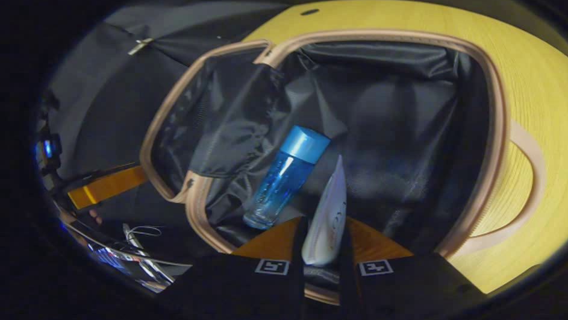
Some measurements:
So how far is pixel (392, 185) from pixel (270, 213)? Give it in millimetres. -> About 131 mm, straight-line.
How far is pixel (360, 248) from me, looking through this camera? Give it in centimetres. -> 8.7 cm or so.
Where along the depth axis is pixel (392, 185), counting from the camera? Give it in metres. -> Roughly 0.155 m.
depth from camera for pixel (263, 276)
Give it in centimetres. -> 6.4 cm.
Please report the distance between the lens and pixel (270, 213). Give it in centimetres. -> Approximately 19.0 cm.
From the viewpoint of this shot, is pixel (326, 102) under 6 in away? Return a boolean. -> False
